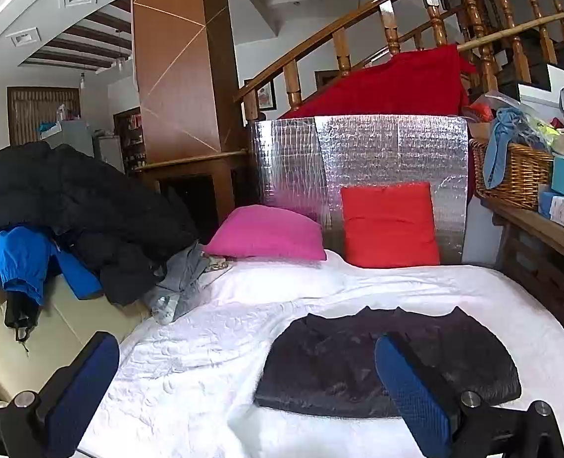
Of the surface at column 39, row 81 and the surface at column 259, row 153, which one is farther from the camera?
surface at column 39, row 81

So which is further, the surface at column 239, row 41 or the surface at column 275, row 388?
surface at column 239, row 41

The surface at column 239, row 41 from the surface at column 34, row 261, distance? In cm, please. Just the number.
482

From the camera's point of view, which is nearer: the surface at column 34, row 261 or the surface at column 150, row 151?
surface at column 34, row 261

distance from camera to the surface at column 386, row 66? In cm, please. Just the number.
117

